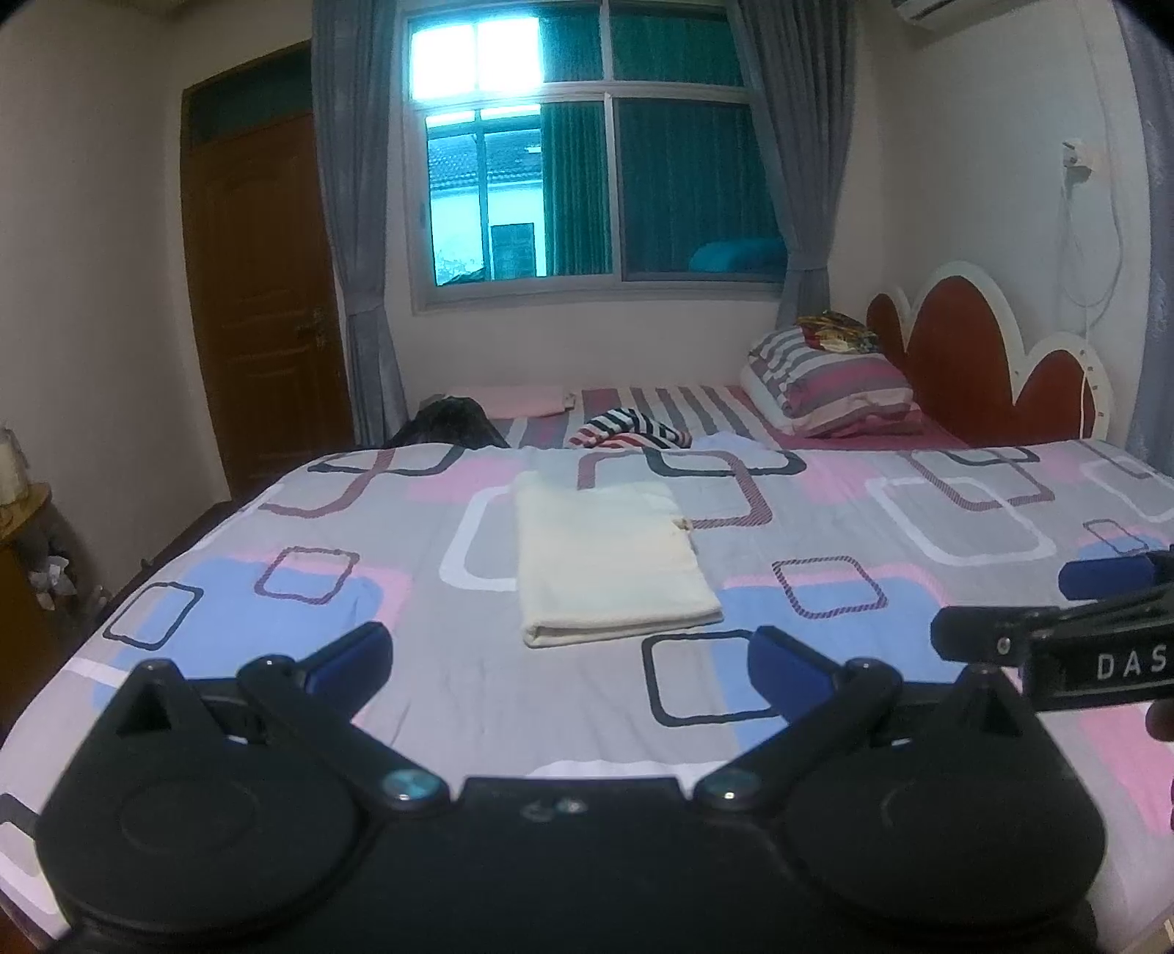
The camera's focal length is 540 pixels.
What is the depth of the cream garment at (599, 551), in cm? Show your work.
Actual span ≈ 17.5 cm
Edge pixels: (517, 562), (690, 540)
Span in pixels = sqrt((690 - 517)^2 + (562 - 540)^2) = 174 px
Depth = focal length * actual span / span in pixels = 540 * 17.5 / 174 = 54.3 cm
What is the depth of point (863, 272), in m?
2.042
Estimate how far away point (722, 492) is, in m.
0.716
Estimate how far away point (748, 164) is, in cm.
197.0
